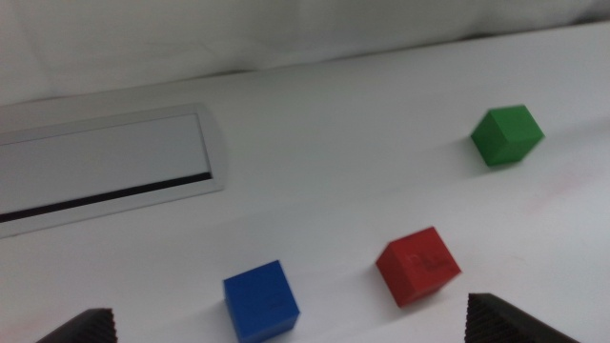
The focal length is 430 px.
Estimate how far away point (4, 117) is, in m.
0.46
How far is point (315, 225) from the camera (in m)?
0.43
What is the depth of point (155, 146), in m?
0.46
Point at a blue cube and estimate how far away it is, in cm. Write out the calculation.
Position in the image: (261, 300)
Edges: (230, 315), (292, 292)
Apparent size = √((292 − 230)² + (315 − 292)²) = 66 px
Real size ≈ 5.1 cm
Depth = focal length × real size / apparent size = 430 × 5.1 / 66 = 33.2 cm
